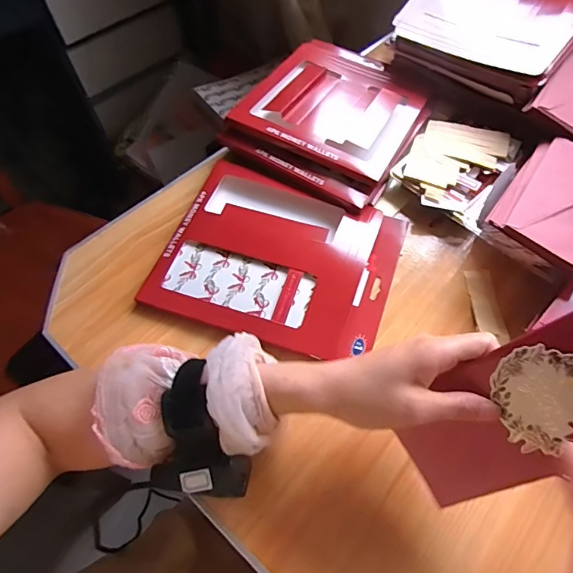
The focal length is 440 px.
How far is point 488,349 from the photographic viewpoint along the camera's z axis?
0.296 meters

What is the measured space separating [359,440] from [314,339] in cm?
9.9

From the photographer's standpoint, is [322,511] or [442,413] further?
[322,511]

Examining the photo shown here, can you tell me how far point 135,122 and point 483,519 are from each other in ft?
4.034

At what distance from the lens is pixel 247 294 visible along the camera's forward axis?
0.442 m

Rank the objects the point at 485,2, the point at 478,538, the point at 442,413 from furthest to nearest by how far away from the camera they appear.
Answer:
the point at 485,2
the point at 478,538
the point at 442,413

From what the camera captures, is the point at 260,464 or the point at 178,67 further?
the point at 178,67

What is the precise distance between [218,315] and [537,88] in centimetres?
45.8

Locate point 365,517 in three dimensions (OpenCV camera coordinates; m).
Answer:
(0.065, 0.187, 0.354)

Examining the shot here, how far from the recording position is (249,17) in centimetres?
117.7

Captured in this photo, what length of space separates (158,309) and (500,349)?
31.7 centimetres

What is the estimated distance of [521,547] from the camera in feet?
1.108

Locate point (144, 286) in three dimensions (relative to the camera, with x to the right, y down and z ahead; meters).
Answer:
(-0.139, 0.000, 0.460)

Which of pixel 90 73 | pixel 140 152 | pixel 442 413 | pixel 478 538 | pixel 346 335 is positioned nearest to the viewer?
pixel 442 413

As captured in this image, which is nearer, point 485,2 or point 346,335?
point 346,335

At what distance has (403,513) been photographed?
0.355 meters

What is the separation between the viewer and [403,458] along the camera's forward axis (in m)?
0.375

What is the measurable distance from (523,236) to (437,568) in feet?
0.965

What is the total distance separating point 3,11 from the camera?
3.055 ft

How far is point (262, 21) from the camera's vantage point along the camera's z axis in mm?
1187

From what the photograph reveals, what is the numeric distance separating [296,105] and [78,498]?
91.8 centimetres

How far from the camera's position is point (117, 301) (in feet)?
1.535

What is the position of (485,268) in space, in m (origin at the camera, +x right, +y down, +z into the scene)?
(0.225, -0.021, 0.477)
